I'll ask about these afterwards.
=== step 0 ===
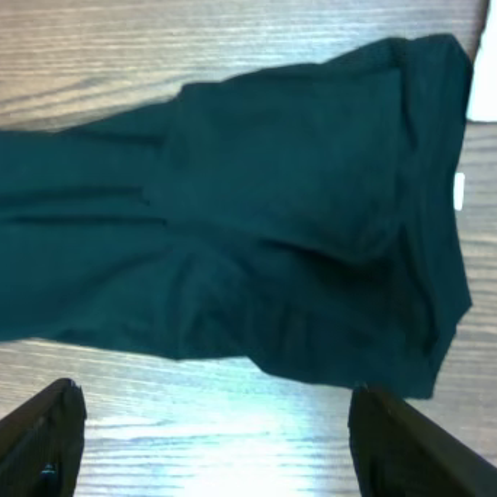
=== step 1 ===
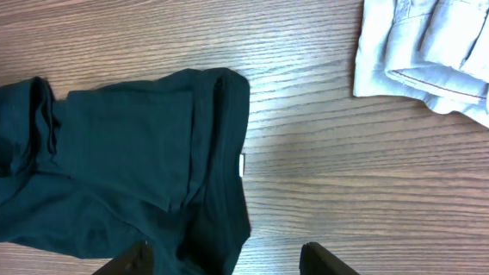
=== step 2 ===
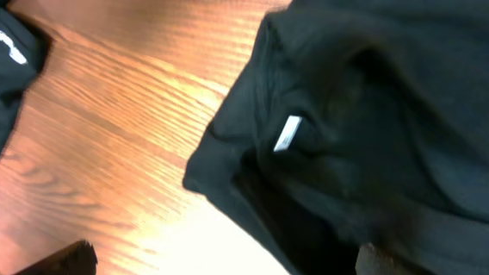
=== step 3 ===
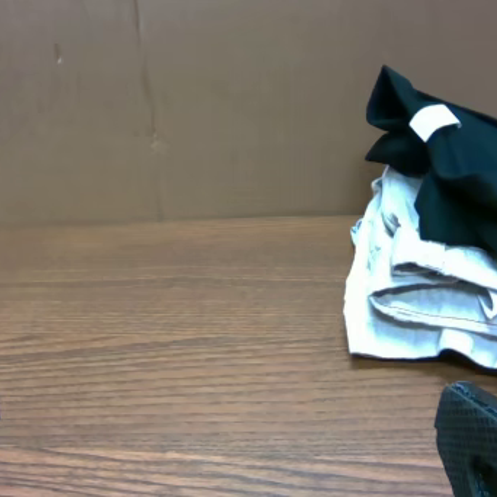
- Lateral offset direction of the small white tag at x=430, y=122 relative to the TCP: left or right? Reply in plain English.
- From what I can see, right.
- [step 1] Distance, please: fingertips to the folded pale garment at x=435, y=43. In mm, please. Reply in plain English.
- Around 209 millimetres, I'd say.
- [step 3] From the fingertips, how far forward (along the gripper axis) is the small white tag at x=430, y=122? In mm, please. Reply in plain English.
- Roughly 296 millimetres ahead of the tips.
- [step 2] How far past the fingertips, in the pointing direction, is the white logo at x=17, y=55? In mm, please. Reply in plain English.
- Approximately 225 millimetres.
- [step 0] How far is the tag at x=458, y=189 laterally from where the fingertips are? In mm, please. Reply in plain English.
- I'd say 175 millimetres to the right.
